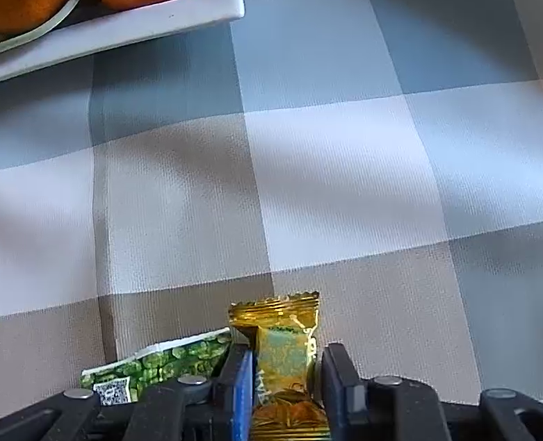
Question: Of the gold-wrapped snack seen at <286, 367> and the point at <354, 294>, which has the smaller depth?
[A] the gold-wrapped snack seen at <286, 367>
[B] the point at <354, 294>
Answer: A

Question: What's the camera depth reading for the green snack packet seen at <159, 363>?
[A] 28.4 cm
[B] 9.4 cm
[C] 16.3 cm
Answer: C

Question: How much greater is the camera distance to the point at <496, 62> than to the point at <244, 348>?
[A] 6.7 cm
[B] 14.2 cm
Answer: A

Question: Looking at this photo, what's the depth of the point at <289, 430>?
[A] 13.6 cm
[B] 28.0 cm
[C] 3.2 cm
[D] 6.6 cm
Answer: A

